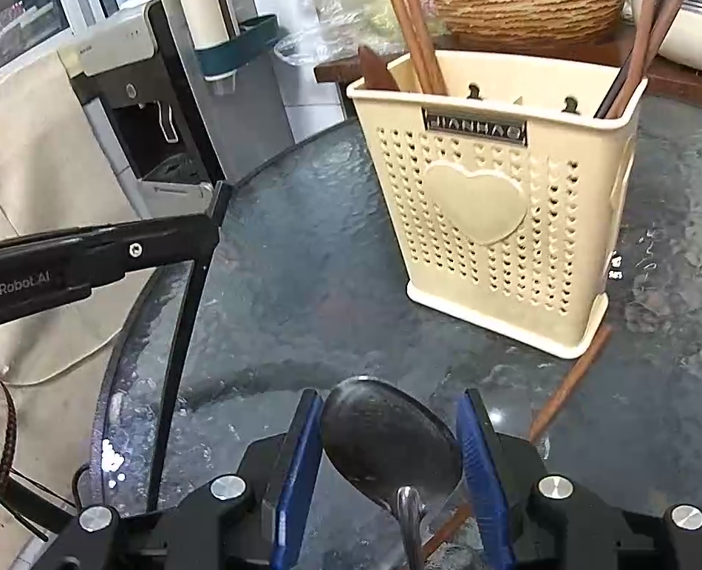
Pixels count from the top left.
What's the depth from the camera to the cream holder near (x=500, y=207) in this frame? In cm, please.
21.0 centimeters
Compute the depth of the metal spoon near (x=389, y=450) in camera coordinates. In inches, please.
4.8 inches
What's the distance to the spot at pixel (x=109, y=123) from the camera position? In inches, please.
37.7 inches
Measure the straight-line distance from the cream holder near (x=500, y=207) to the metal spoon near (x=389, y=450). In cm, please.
13.6 centimeters
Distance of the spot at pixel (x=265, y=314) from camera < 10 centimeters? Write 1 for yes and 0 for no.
0
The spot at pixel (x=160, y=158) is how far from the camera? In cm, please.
103.5 centimeters
